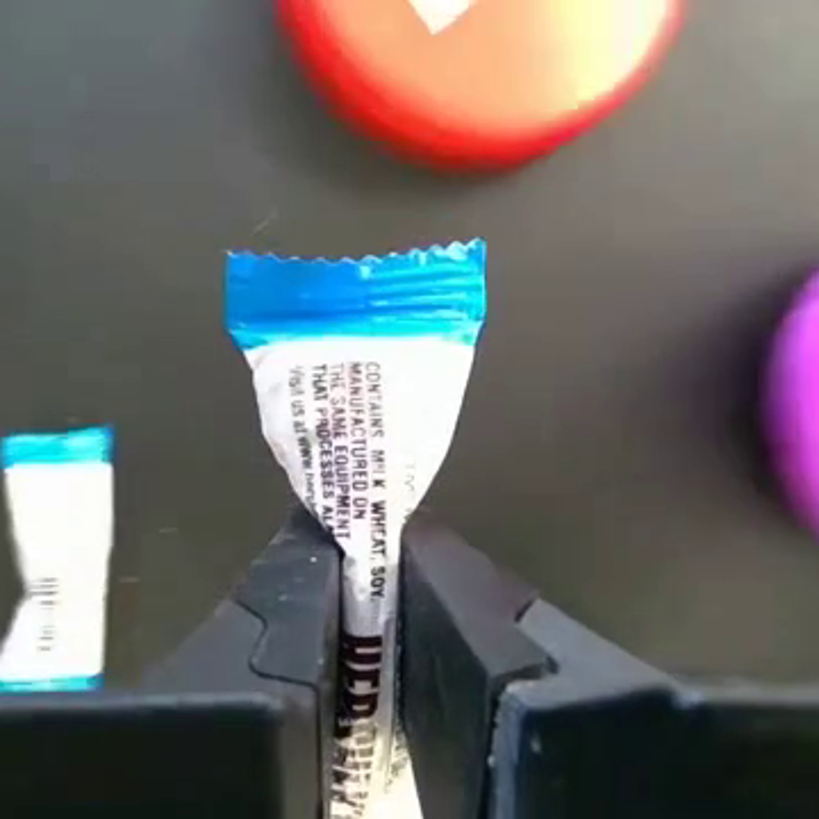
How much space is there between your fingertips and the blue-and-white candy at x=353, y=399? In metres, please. 0.03 m.
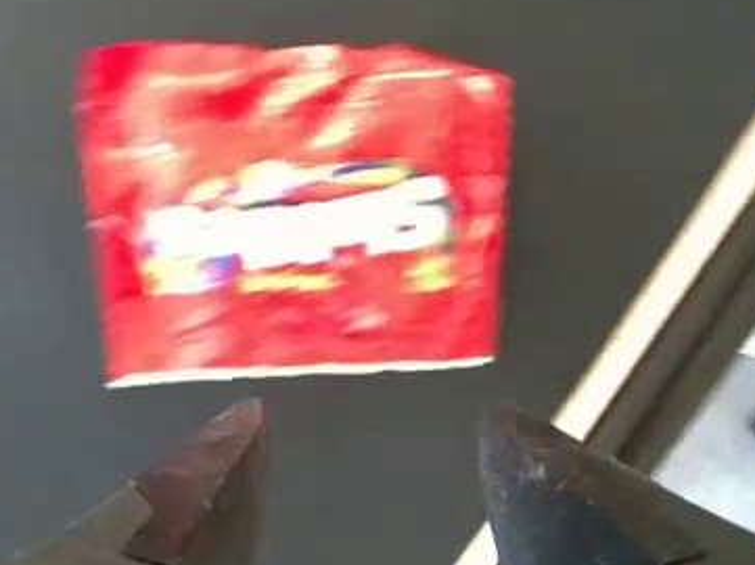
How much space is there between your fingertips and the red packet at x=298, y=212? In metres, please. 0.05 m.
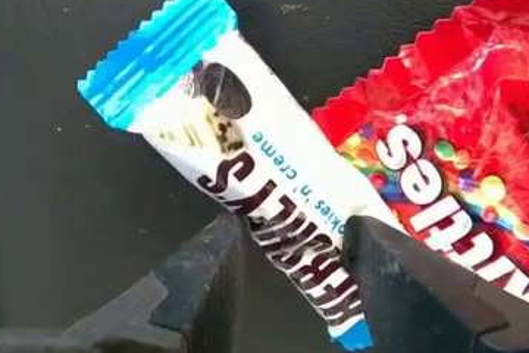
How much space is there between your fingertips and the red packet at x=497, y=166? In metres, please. 0.04 m.
